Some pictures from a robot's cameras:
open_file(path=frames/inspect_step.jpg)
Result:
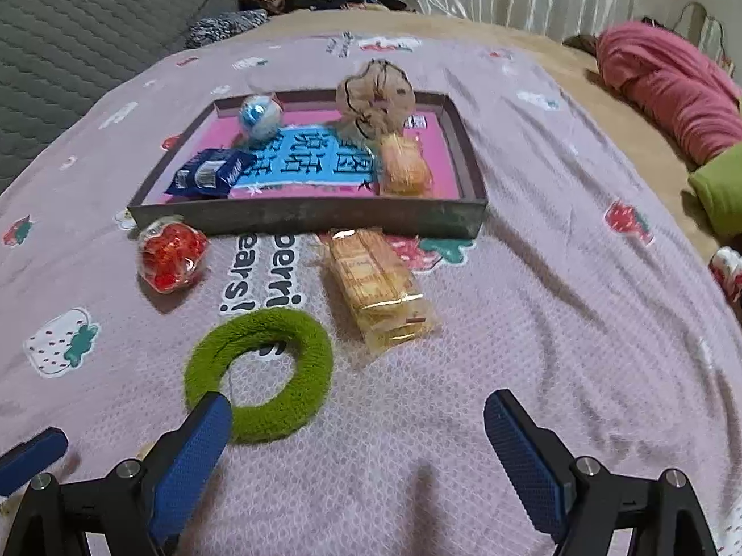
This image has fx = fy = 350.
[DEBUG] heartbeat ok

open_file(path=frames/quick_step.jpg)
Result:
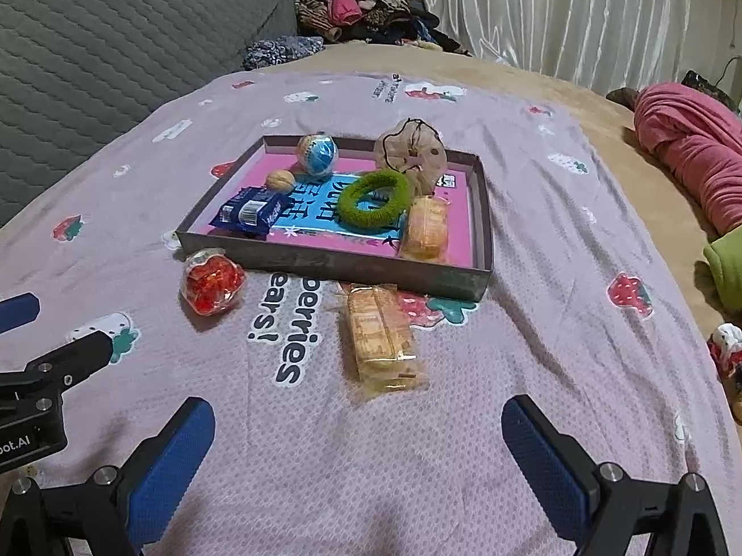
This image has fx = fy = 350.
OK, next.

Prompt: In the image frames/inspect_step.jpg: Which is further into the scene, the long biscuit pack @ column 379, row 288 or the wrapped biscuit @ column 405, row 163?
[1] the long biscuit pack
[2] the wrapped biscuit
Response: [2] the wrapped biscuit

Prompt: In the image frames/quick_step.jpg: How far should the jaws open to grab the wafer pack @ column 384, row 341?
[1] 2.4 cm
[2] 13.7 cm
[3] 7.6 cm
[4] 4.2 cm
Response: [4] 4.2 cm

